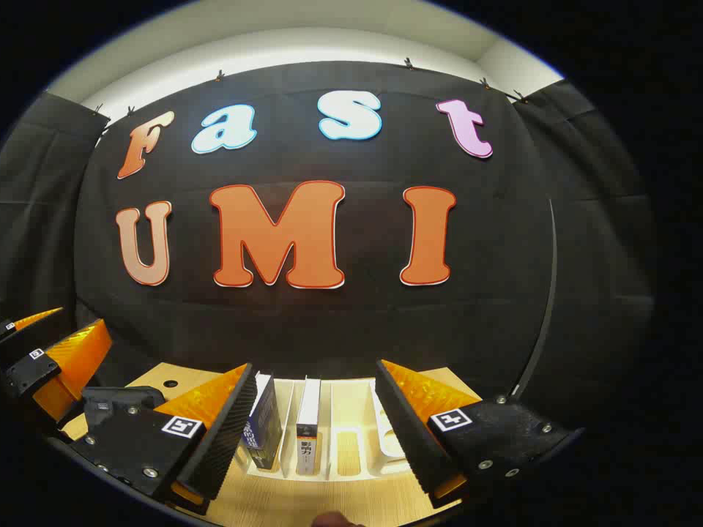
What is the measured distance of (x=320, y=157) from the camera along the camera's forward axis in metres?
0.56

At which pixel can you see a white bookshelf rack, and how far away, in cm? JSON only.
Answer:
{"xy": [349, 410], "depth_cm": 45.2}

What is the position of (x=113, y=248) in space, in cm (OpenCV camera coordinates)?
(-82.5, -7.2, 49.9)

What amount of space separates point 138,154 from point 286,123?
56.6 cm

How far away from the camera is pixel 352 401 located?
449mm

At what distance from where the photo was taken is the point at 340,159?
1.841ft

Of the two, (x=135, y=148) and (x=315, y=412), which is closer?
(x=315, y=412)

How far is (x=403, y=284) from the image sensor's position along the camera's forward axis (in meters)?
0.63

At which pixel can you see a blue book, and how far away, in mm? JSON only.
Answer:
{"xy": [263, 428], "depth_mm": 276}

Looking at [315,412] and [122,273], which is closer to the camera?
[315,412]

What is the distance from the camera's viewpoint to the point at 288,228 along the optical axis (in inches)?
22.01

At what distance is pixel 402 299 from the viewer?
0.64 meters

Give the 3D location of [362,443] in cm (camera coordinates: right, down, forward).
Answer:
(5.3, 45.8, 38.0)

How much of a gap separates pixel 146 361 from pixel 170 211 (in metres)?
0.70

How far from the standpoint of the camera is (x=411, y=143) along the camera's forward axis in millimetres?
581

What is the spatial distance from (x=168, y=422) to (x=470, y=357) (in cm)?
91.0

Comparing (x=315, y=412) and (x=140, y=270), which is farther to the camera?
(x=140, y=270)

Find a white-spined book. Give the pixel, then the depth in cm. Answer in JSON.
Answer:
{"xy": [310, 428], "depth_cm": 24.2}

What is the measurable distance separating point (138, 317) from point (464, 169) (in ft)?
4.06

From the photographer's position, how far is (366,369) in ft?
2.25
